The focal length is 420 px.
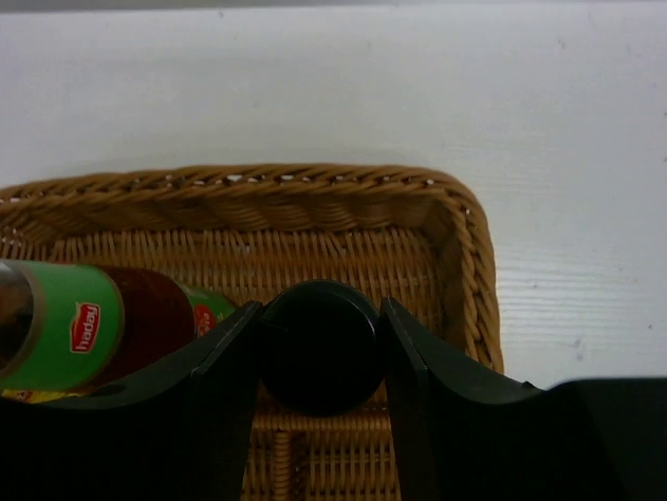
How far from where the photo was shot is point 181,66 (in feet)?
1.021

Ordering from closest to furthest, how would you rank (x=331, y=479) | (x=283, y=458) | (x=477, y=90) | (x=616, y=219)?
(x=283, y=458) < (x=331, y=479) < (x=616, y=219) < (x=477, y=90)

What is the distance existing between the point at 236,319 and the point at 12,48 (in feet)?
1.167

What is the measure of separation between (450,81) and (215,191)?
7.14 inches

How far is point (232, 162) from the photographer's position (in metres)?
0.291

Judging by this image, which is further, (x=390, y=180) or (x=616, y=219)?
(x=616, y=219)

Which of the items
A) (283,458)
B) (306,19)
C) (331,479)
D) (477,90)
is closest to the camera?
(283,458)

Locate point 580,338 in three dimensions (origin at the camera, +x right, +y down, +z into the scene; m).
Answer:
(0.150, 0.054, 0.249)

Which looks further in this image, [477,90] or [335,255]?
[477,90]

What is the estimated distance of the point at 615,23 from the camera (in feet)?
0.948

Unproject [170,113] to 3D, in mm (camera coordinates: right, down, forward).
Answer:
(-119, -100, 303)

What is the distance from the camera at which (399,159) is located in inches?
11.08

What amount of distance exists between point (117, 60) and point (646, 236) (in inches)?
15.42

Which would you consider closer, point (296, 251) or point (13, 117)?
point (296, 251)

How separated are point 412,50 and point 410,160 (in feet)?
0.278

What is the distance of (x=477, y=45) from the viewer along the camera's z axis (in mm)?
294

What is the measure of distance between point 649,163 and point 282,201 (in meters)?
0.238

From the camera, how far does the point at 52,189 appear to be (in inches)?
9.08

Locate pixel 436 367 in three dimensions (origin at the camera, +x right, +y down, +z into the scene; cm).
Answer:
(2.1, 2.4, 8.4)

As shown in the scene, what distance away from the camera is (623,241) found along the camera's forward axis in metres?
0.258

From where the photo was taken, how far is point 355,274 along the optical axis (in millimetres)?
257

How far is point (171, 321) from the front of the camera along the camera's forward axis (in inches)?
6.29

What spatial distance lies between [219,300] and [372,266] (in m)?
0.093
